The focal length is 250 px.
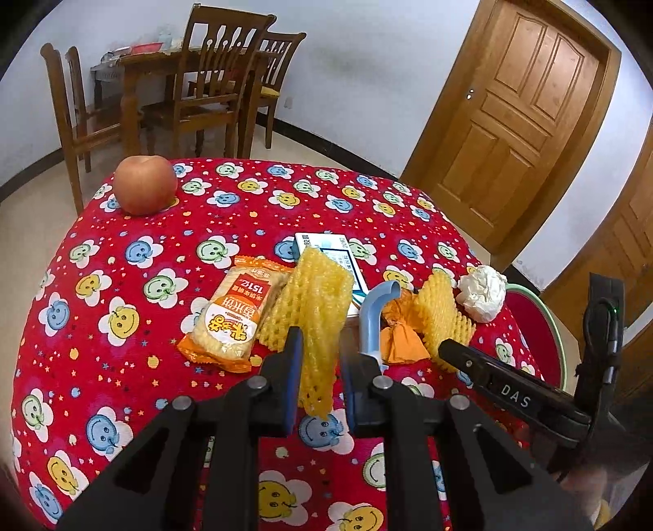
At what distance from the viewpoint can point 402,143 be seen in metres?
1.471

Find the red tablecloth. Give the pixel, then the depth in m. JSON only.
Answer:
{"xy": [123, 368], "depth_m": 0.120}

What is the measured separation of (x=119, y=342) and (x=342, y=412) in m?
0.165

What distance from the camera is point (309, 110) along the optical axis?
1.701 meters

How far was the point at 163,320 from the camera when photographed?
154 millimetres

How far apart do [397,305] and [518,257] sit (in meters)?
1.684

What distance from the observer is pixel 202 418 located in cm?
6.0

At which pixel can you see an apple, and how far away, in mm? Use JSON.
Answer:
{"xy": [145, 186], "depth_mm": 195}

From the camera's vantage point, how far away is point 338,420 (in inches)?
5.67

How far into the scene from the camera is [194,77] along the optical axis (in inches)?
56.64

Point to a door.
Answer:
[527, 114]

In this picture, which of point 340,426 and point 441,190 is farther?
point 441,190

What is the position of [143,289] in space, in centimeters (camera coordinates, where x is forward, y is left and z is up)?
(16.3, 14.4, -1.5)

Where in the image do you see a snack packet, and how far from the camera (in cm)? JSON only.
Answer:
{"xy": [233, 323], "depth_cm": 15.1}

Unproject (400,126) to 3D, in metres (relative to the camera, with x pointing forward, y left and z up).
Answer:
(1.412, -0.509, 0.949)

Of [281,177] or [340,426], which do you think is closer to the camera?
[340,426]

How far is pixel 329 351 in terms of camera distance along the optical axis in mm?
119

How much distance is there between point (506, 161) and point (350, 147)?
3.748ft

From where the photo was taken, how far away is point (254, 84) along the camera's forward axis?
3.387ft

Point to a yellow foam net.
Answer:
(316, 311)

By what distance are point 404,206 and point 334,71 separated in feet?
5.565

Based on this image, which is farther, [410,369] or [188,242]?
[188,242]
